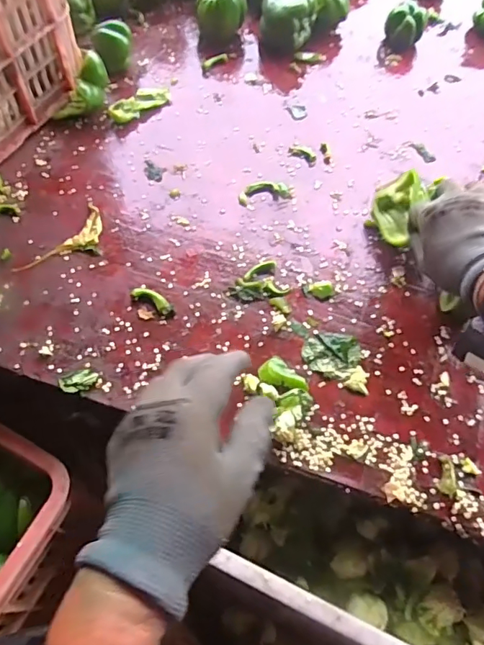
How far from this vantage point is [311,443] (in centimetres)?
43.9

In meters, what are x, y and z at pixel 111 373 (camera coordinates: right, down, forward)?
(-0.127, 0.049, 0.471)

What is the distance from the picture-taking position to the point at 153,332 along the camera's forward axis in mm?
494

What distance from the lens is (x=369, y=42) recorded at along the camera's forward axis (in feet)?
2.463

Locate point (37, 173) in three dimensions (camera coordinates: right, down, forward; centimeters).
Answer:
(-25.1, -18.2, 59.6)

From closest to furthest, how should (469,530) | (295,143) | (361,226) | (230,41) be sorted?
1. (469,530)
2. (361,226)
3. (295,143)
4. (230,41)

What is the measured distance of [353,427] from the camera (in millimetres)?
448

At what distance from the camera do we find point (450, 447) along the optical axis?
0.440 meters

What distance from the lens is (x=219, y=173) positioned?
60.4 centimetres

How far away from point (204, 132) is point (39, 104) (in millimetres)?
214

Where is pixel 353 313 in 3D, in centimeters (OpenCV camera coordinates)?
(11.7, -0.9, 51.0)

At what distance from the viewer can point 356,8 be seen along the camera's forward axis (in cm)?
81.3

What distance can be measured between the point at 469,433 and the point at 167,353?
294 millimetres

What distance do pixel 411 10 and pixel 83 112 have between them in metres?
0.501

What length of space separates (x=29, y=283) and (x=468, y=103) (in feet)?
2.054

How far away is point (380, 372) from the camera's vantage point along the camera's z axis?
1.566ft

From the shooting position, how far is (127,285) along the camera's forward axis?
1.705 feet

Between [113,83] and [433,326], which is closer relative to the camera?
[433,326]

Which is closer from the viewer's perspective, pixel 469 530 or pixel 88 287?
pixel 469 530

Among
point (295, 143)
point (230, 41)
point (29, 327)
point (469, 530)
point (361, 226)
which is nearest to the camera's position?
point (469, 530)

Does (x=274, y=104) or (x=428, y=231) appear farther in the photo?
(x=274, y=104)

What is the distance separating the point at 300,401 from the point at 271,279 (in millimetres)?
145

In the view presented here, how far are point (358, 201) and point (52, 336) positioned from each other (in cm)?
38.0
